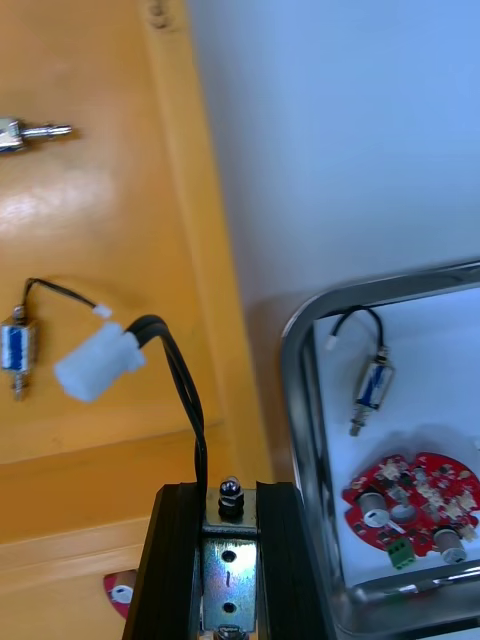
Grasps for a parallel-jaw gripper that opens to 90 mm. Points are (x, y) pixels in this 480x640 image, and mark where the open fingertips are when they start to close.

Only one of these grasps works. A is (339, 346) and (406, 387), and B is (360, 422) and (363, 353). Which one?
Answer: A

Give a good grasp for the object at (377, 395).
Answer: [[337, 377], [390, 395]]

